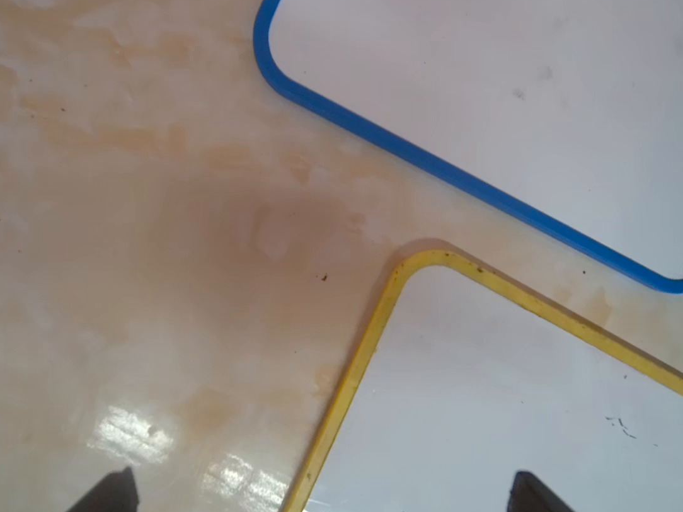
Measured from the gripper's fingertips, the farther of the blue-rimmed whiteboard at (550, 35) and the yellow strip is the blue-rimmed whiteboard.
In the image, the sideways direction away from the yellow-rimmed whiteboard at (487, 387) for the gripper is left.
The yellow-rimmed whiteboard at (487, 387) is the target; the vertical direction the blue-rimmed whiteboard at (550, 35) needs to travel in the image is down.
